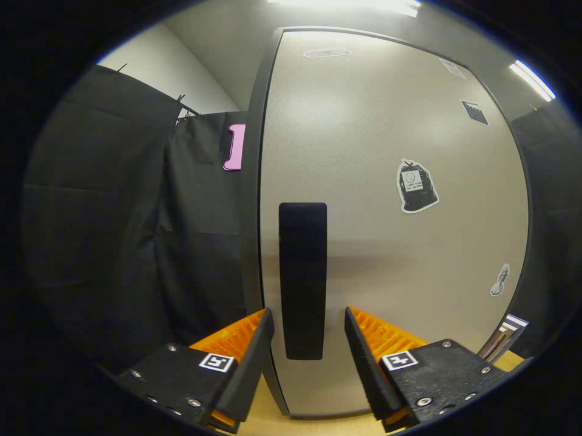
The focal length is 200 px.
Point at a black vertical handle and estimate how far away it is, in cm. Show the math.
Location: (303, 279)
Opposite edges: (280, 281), (326, 281)
Size in pixels = 326 − 280 = 46 px
True size ≈ 3.3 cm
Distance = focal length × true size / size in pixels = 200 × 3.3 / 46 = 14.3 cm
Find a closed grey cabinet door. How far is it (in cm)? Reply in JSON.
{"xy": [391, 254], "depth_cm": 15.0}
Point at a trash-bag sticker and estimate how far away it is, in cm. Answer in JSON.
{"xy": [416, 186], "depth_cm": 14.9}
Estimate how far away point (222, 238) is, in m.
0.771
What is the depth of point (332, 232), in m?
0.148
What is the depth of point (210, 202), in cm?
80.8
